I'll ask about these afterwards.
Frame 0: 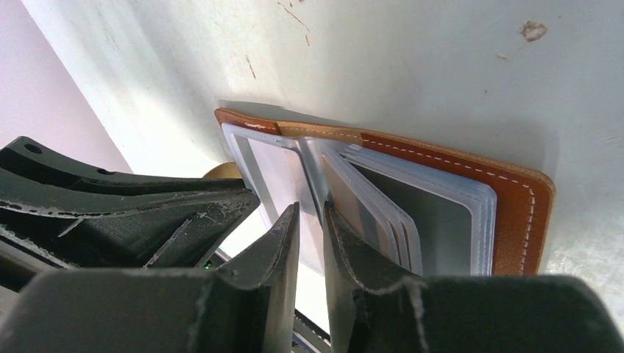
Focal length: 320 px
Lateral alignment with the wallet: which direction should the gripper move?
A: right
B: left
A: right

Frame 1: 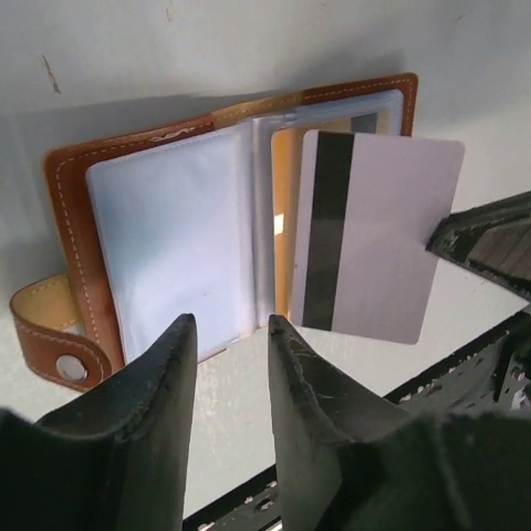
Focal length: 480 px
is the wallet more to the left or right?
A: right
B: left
B: left

